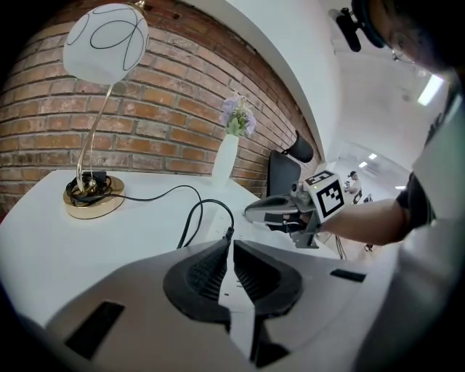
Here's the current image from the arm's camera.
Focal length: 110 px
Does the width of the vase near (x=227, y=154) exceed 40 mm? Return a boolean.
True

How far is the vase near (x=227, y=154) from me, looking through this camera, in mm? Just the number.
389

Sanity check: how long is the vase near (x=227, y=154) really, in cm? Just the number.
20.5

